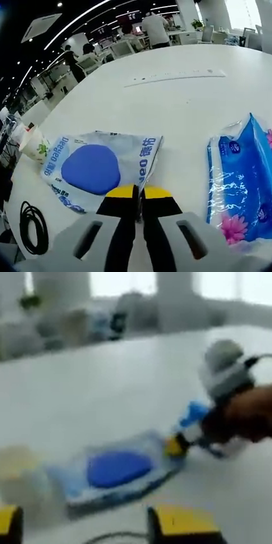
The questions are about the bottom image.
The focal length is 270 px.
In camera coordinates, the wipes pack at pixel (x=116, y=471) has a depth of 39.4 centimeters.
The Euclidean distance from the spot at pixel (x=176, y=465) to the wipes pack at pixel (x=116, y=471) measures 9.6 centimeters.
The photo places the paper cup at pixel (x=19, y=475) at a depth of 27.8 centimeters.
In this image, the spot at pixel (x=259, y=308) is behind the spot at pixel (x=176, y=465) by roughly 195.1 centimeters.
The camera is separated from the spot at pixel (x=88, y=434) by 51.8 centimeters.
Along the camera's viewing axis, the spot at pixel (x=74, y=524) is 31.2 centimeters out.
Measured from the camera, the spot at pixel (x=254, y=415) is 33.1 centimeters away.
